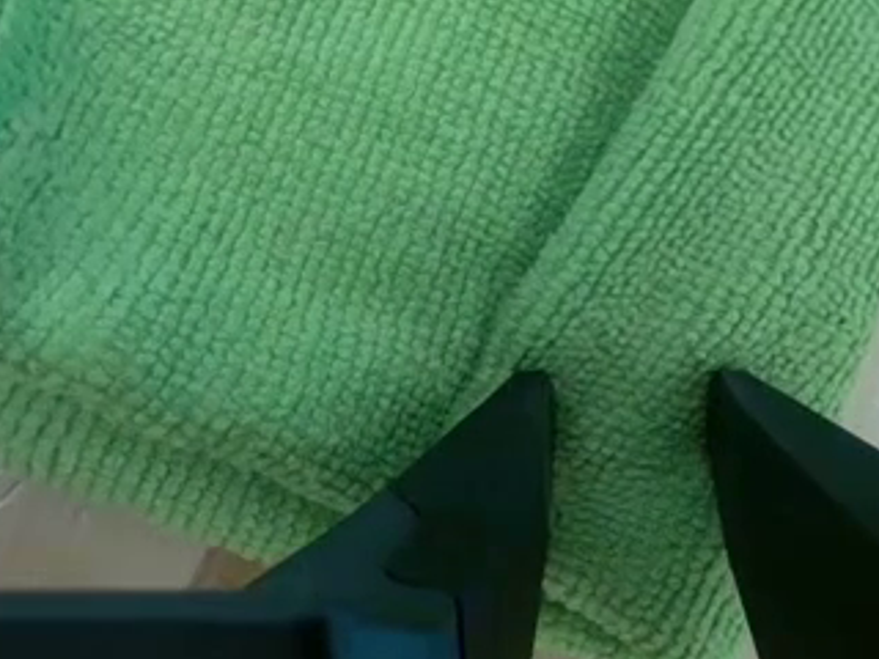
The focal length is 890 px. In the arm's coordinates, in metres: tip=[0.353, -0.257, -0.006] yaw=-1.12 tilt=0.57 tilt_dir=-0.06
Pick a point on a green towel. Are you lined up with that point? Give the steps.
Green towel: pixel (416, 89)
Spot straight below the gripper: (620, 413)
Error right in the picture ≈ -0.025 m
Error up in the picture ≈ 0.041 m
Picture right, in the arm's axes = (cos(yaw), sin(yaw)) = (cos(-1.12), sin(-1.12)) = (0.436, -0.900)
Picture up, in the arm's axes = (-sin(yaw), cos(yaw)) = (0.900, 0.436)
Move = error right · picture right + error up · picture up = -0.025 · (0.436, -0.900) + 0.041 · (0.900, 0.436) = (0.026, 0.040) m
Goal = tip + move = (0.353, -0.257) + (0.026, 0.040) = (0.379, -0.217) m
Length of the move = √(0.026² + 0.040²) = 0.048 m
Lined up (within 0.02 m)? 0.048 ≥ 0.02, so no
